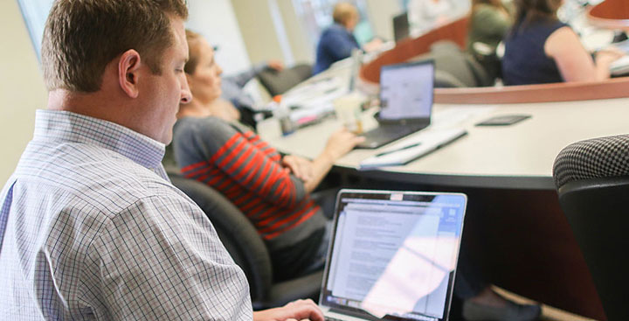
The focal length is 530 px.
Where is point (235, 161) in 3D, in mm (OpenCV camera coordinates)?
(-266, 3, 1786)

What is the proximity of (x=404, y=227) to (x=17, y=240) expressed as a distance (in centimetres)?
75

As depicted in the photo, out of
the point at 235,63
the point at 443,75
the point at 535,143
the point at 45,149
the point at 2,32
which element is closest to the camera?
the point at 45,149

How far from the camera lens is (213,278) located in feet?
2.94

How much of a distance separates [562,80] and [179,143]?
1683 mm

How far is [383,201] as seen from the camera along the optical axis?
1227 mm

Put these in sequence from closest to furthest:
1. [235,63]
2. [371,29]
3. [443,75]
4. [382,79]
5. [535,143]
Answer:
[535,143], [382,79], [443,75], [235,63], [371,29]

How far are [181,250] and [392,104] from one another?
1.52 meters

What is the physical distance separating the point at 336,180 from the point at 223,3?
4.99 meters

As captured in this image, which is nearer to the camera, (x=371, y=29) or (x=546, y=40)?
(x=546, y=40)

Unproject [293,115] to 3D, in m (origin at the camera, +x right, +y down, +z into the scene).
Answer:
(-0.12, -0.26, 3.04)

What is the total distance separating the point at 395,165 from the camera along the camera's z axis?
165 cm

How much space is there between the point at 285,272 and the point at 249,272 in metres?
0.31

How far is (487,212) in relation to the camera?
203 cm

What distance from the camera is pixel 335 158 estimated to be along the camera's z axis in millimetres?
1974

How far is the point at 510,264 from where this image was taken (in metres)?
2.06

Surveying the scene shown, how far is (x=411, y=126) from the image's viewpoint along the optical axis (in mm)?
2127

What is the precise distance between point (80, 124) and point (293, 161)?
1159 mm

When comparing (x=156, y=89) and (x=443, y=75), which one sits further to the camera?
(x=443, y=75)

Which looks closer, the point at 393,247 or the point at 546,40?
the point at 393,247

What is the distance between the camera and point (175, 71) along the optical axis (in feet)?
3.40

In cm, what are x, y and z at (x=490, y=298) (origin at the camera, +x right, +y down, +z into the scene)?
(66, 52, 200)

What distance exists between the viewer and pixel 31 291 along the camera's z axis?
854 millimetres
